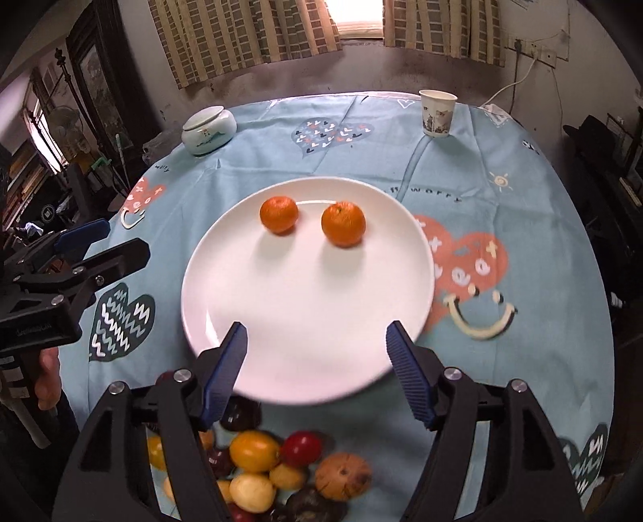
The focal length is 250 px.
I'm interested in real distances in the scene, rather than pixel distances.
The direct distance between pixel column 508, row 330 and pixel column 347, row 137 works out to 40 cm.
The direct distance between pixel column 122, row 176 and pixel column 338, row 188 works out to 186 cm.
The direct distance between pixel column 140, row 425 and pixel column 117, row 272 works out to 8 cm.
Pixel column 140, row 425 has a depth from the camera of 6 cm.
